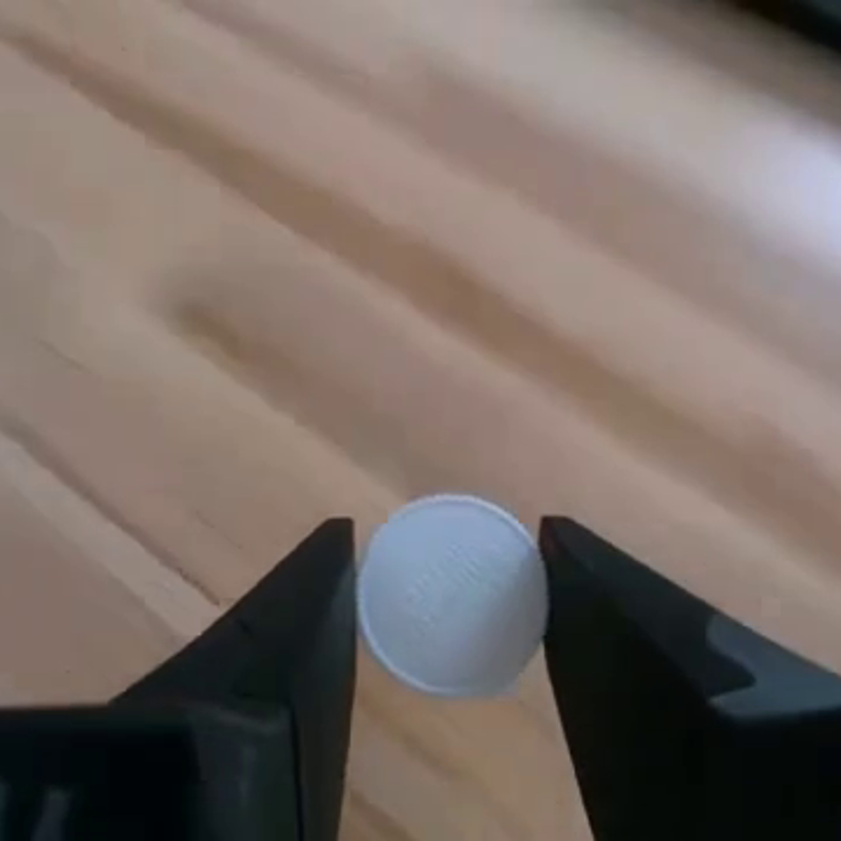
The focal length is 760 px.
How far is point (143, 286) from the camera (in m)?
0.204
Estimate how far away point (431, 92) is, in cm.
22.7
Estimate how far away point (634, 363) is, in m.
0.196
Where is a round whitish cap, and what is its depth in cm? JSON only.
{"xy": [454, 573], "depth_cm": 9.6}
